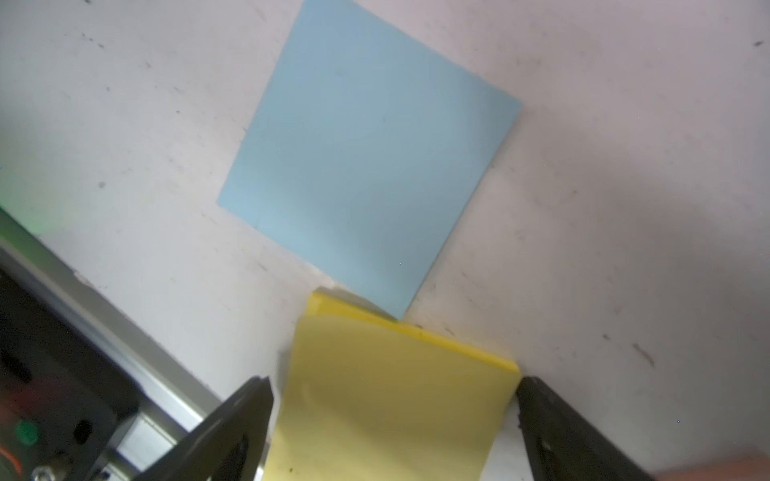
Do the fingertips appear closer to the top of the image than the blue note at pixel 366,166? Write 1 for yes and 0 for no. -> 0
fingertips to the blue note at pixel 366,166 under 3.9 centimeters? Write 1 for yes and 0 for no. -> 0
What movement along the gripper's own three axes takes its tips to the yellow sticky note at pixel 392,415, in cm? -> 0.1 to the right, then 0.1 down, then 0.7 back
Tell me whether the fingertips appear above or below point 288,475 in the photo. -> above
